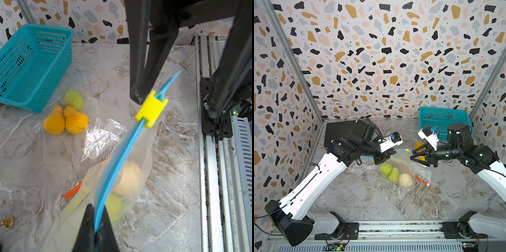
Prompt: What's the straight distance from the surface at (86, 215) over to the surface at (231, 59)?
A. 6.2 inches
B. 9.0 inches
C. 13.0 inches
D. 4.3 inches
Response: D. 4.3 inches

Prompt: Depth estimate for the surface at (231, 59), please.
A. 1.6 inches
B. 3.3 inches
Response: B. 3.3 inches

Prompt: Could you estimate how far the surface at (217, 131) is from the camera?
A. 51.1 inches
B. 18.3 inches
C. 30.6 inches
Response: B. 18.3 inches

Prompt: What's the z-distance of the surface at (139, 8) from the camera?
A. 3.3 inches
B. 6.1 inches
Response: A. 3.3 inches

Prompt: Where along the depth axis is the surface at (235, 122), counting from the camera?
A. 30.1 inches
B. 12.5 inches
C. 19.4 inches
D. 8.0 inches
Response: C. 19.4 inches

